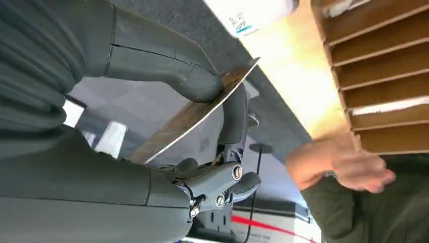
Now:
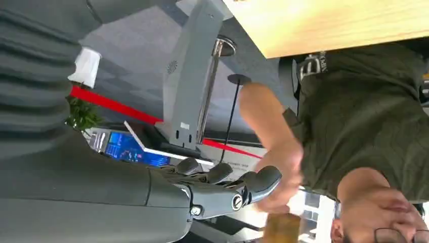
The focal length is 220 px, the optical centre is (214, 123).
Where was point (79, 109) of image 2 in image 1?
hidden
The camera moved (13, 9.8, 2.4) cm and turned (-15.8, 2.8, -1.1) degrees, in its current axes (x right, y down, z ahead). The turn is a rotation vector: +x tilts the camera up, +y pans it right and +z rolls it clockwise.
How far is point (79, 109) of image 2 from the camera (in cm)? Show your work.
Same point in image 1: hidden, so can't triangulate
Depth ≈ 219.4 cm
